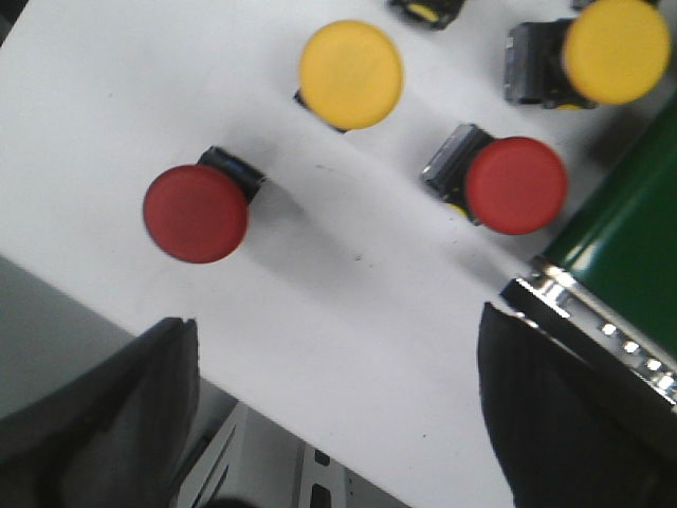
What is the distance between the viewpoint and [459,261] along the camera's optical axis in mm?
281

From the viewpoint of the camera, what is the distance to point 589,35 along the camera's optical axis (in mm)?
188

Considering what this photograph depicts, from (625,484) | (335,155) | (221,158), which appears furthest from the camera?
(335,155)

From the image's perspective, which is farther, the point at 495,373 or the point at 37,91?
the point at 37,91

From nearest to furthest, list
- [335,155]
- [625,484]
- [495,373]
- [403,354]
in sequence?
[625,484] → [495,373] → [335,155] → [403,354]

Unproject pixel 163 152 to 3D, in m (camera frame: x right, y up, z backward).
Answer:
(-0.088, 0.039, -0.259)

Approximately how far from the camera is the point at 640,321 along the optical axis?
0.712 feet

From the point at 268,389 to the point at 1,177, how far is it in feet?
0.571

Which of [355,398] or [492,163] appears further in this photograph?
[355,398]

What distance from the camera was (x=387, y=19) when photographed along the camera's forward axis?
0.253 m

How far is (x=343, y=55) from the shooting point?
7.25 inches

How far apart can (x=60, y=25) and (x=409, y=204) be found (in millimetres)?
188

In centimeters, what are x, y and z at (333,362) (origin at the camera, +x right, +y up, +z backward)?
(-0.3, -7.3, -28.9)

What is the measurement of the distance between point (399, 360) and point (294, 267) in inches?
3.14

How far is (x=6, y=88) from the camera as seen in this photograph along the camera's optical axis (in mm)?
248

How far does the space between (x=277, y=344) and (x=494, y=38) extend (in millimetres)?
194

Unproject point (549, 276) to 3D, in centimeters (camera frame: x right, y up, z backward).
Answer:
(8.6, -1.9, -21.4)

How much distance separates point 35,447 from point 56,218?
229mm

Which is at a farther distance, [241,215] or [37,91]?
[37,91]

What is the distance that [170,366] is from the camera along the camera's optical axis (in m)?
0.096

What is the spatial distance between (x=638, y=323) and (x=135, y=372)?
0.206m

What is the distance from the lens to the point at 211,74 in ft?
0.831

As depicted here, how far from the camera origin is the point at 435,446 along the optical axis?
0.304 meters
